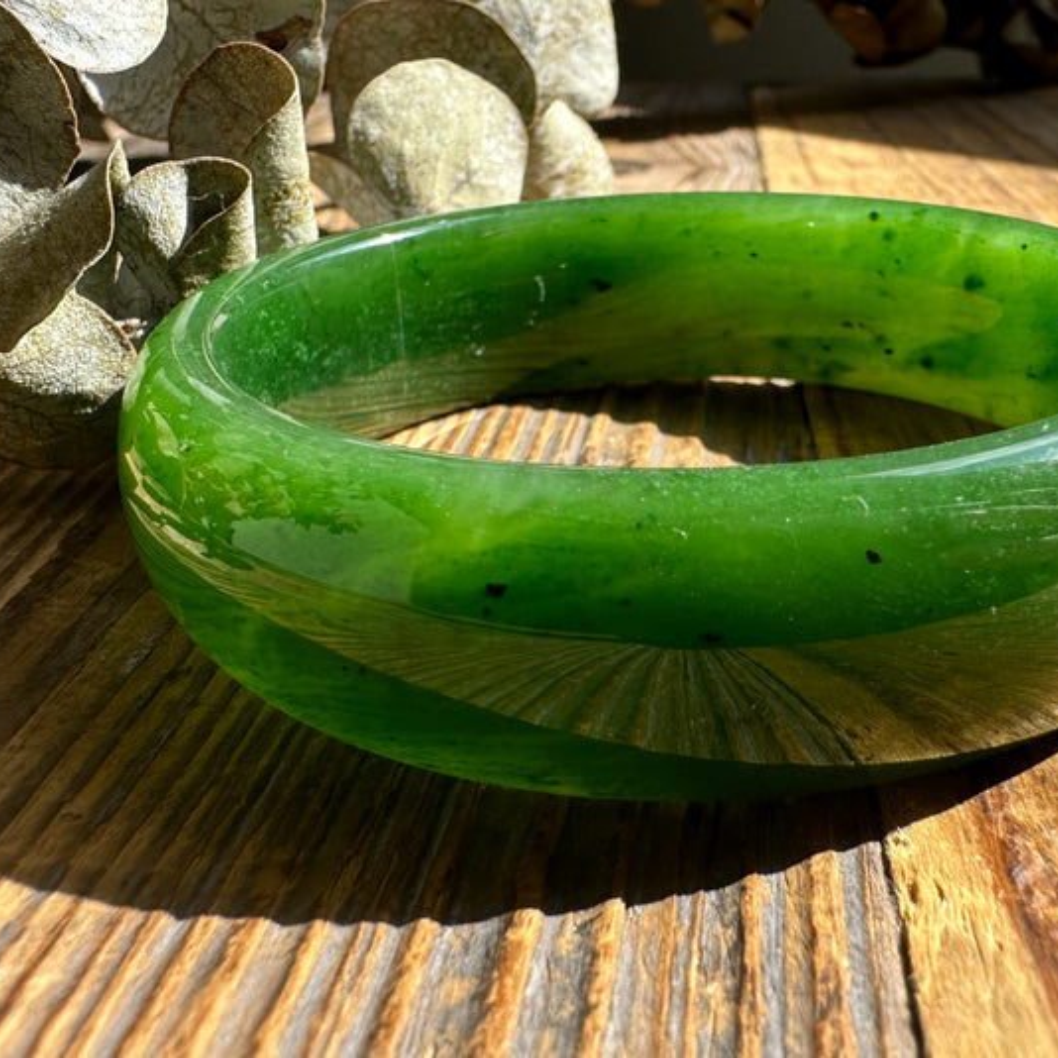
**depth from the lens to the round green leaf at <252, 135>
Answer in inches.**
6.7 inches

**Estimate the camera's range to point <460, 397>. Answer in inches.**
7.0 inches

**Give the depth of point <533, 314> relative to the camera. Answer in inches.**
6.9 inches

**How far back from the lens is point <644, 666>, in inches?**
4.6 inches

